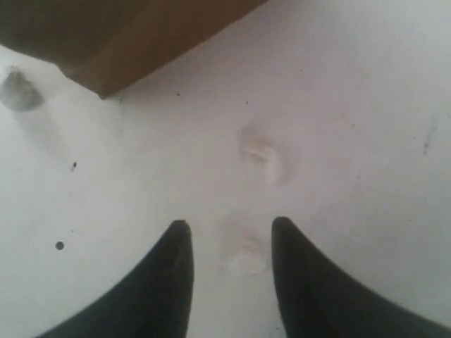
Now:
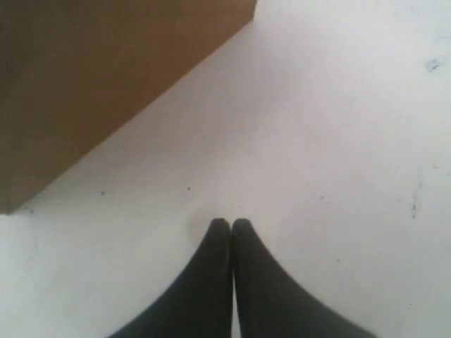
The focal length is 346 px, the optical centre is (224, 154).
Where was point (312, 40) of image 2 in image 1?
out of view
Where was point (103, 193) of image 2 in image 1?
[178, 95]
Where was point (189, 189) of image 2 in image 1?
[247, 103]
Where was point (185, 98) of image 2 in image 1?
[255, 27]
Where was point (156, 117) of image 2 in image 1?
[228, 39]
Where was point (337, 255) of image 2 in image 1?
[357, 174]
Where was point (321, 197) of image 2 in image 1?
[353, 126]
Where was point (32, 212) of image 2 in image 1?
[121, 100]
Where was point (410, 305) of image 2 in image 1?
[407, 220]
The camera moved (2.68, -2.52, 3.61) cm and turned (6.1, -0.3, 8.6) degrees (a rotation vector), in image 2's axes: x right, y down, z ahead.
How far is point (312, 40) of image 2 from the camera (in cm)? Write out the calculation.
Same point in image 1: out of view, so can't triangulate
Estimated depth ≈ 16.8 cm
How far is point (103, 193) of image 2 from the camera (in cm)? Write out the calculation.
Same point in image 1: (178, 95)
Lens distortion: small
With the camera's turn undone = (178, 95) rotated by (-6.1, 0.3, -8.6) degrees = (175, 140)
Disparity in x = 175 − 103 = 72 px
Pixels from centre = 175 − 224 = -49 px
Depth = (focal length × move right − pixels from centre × move ahead) ÷ disparity = (346 × 2.68 − (-49) × 3.61) ÷ 72 = (927.28 − (-176.89)) ÷ 72 = 1104.17 ÷ 72 = 15.3 cm
